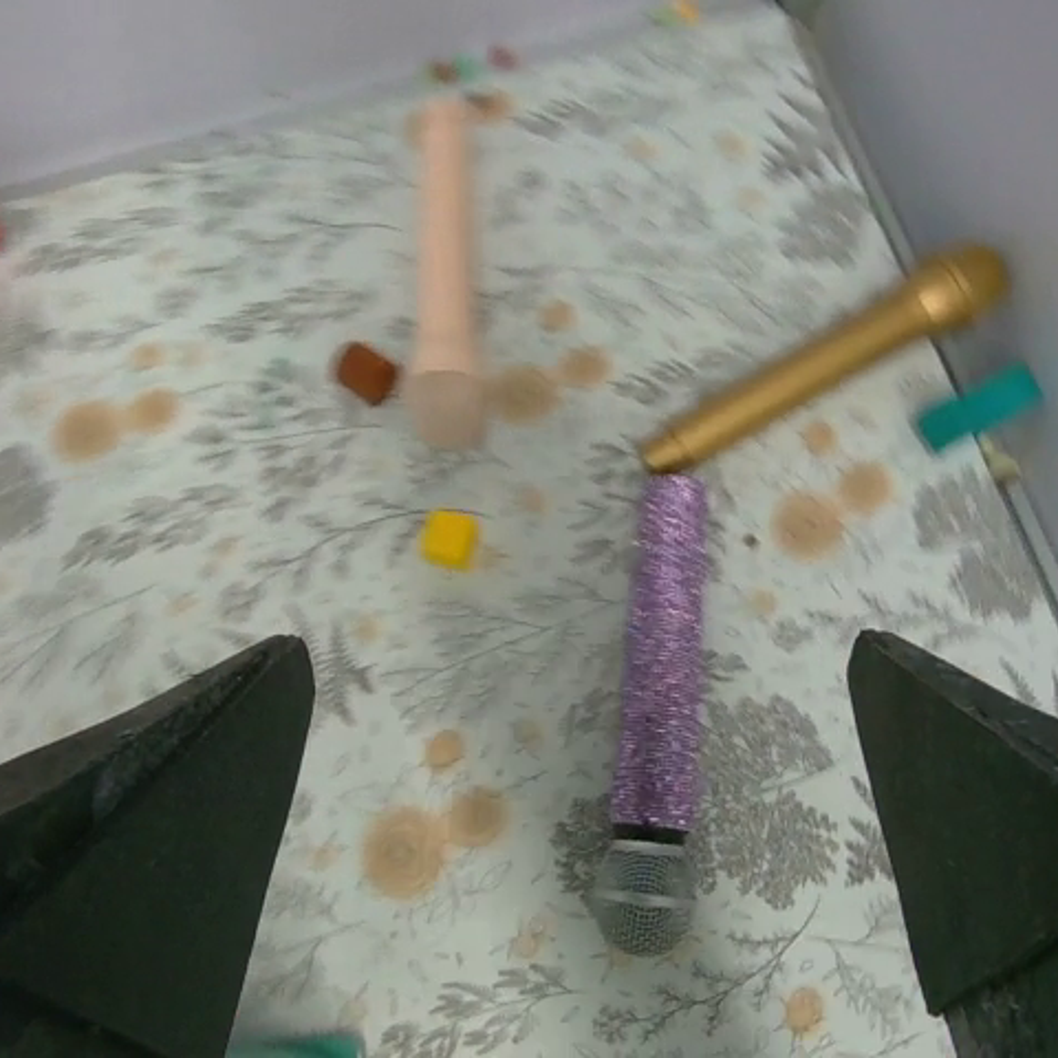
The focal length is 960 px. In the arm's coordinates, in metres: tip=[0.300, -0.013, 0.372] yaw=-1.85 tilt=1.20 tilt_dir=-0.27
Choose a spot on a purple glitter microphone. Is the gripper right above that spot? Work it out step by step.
Purple glitter microphone: at (635, 902)
Spot straight below the gripper: (614, 797)
Gap right in the picture ≈ 0.009 m
Gap up in the picture ≈ -0.048 m
Picture right, in the arm's axes = (cos(yaw), sin(yaw)) = (cos(-1.85), sin(-1.85)) = (-0.276, -0.961)
Picture up, in the arm's axes = (-sin(yaw), cos(yaw)) = (0.961, -0.276)
Move = gap right × picture right + gap up × picture up = 0.009 × (-0.276, -0.961) + (-0.048) × (0.961, -0.276) = (-0.049, 0.005) m
New position = tip + move = (0.300, -0.013) + (-0.049, 0.005) = (0.251, -0.008) m
Distance to move = √((-0.049)² + 0.005²) = 0.049 m
Lined up (within 0.02 m)? 0.049 ≥ 0.02, so no
